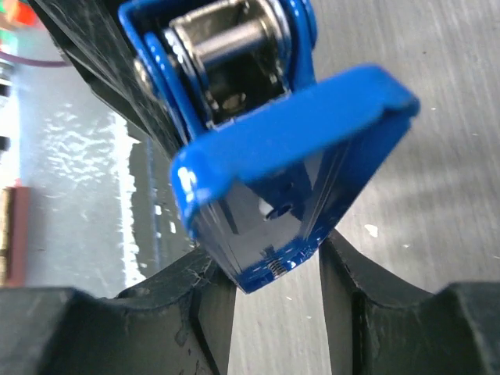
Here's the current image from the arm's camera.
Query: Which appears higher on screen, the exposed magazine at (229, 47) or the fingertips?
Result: In the picture, the exposed magazine at (229, 47) appears higher than the fingertips.
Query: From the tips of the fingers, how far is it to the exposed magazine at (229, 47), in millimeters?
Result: Straight-line range from the fingertips to the exposed magazine at (229, 47): 97 mm.
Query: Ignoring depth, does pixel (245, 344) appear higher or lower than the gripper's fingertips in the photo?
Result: In the photo, pixel (245, 344) appears lower than the gripper's fingertips.
